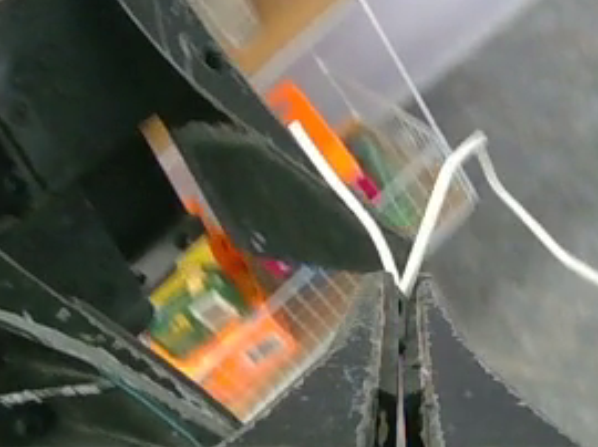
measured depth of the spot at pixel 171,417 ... 192 mm.
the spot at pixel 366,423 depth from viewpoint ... 86 mm.
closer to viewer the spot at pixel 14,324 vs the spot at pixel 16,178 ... The spot at pixel 14,324.
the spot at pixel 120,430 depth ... 210 mm.
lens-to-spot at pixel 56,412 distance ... 224 mm.
